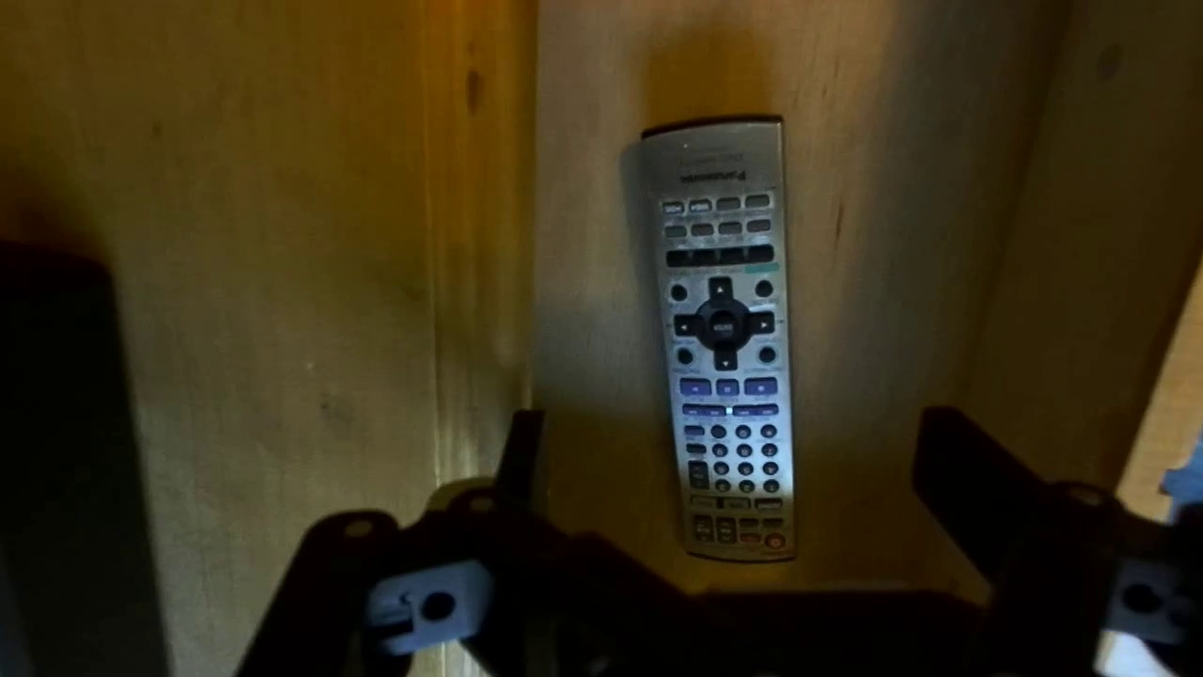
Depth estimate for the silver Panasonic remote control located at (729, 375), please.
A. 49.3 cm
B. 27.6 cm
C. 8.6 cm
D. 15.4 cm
B
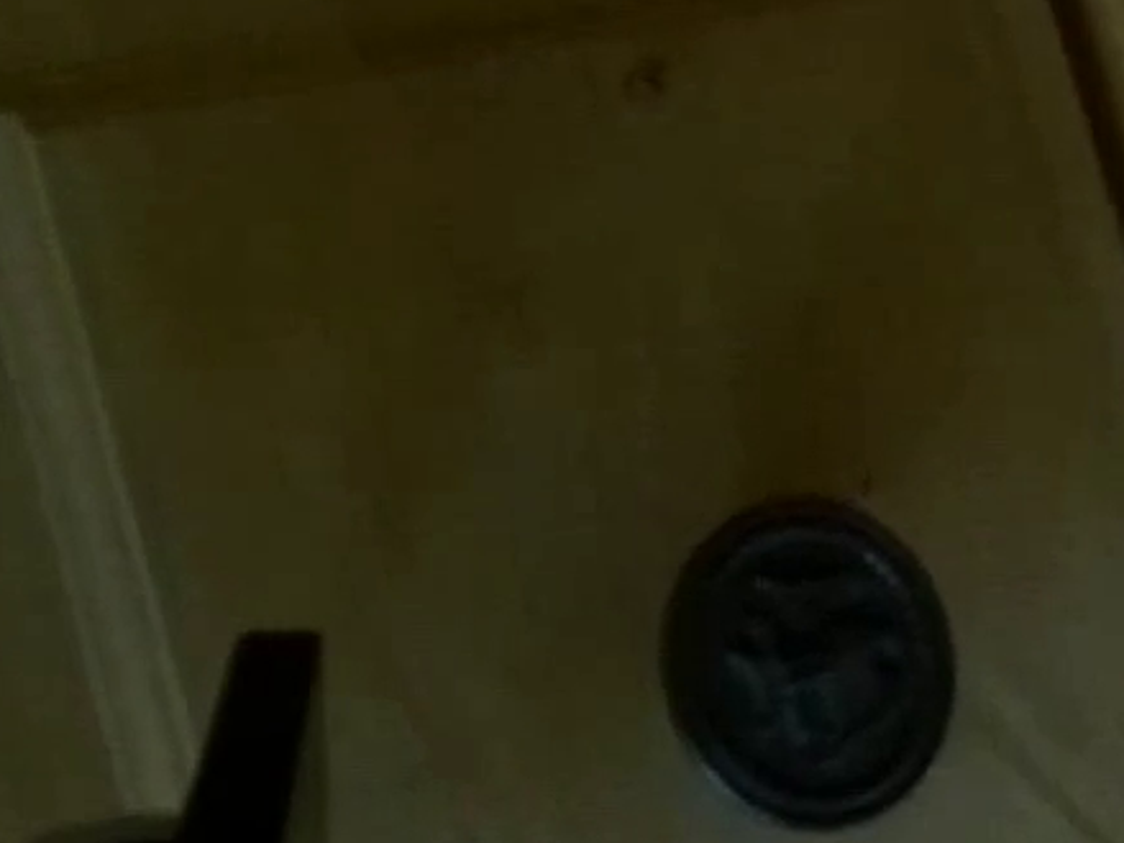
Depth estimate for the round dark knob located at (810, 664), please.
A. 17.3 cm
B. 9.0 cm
A
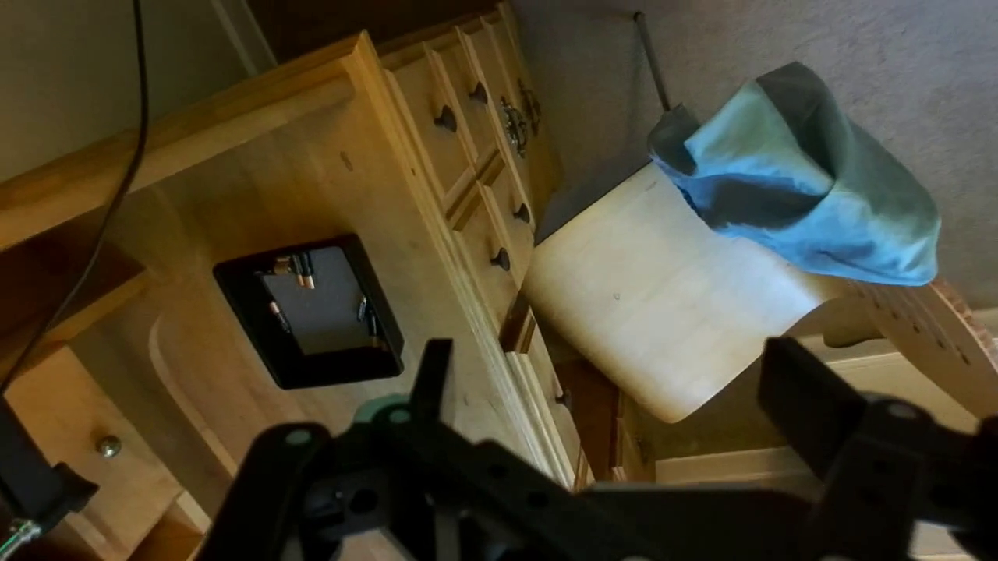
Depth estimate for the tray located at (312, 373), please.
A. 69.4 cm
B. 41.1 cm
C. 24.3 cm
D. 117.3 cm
A
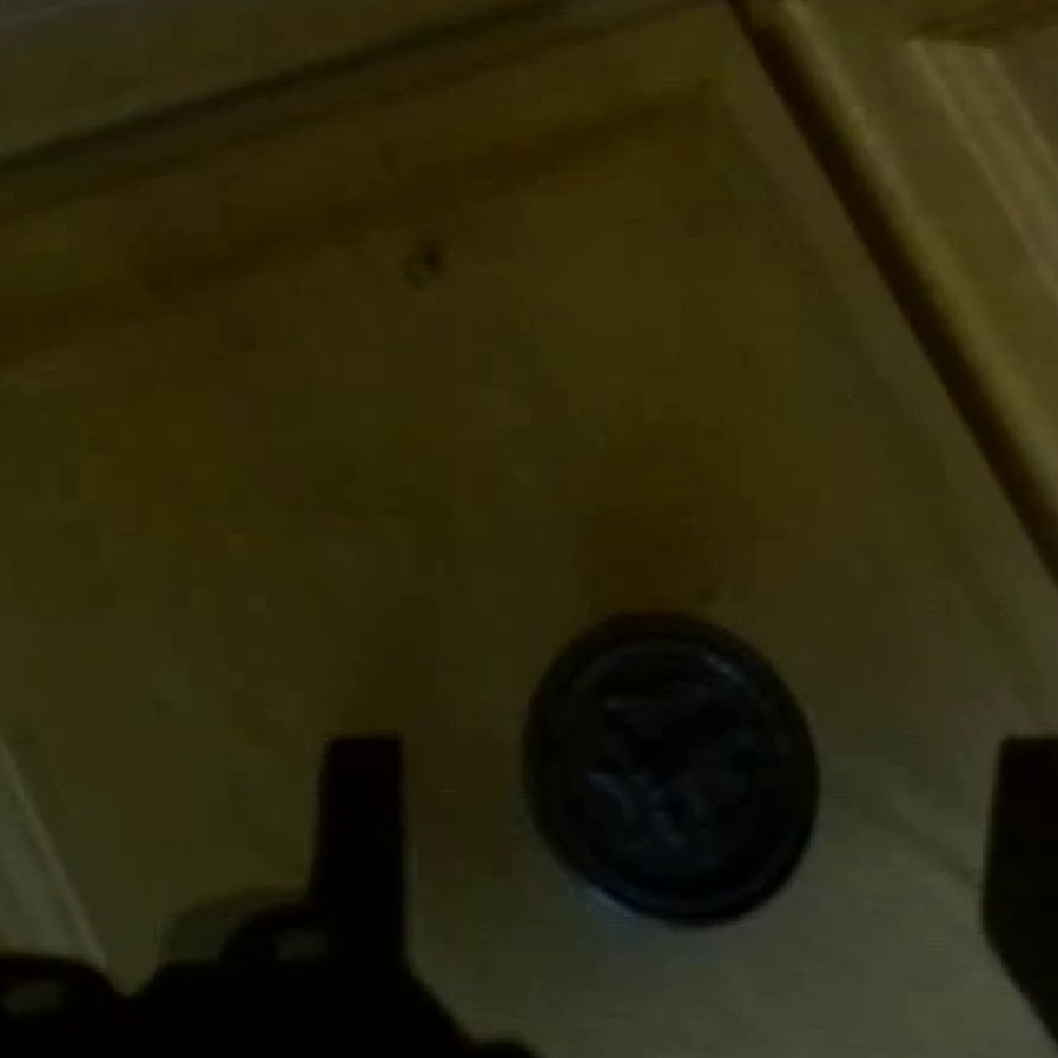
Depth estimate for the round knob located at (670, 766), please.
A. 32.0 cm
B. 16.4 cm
B
